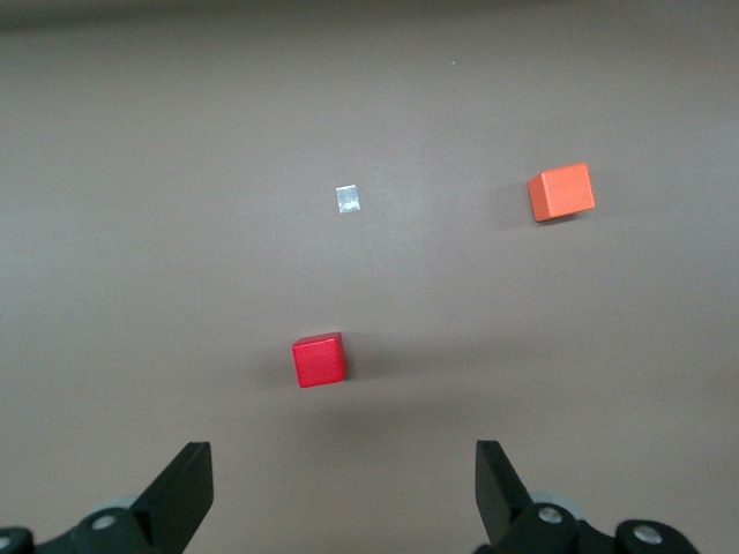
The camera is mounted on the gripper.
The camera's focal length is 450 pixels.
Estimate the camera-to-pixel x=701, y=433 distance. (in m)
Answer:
0.527 m
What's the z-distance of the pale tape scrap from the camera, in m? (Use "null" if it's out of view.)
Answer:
0.528 m
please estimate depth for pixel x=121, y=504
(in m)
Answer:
0.540 m
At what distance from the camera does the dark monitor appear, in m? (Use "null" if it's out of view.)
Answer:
null
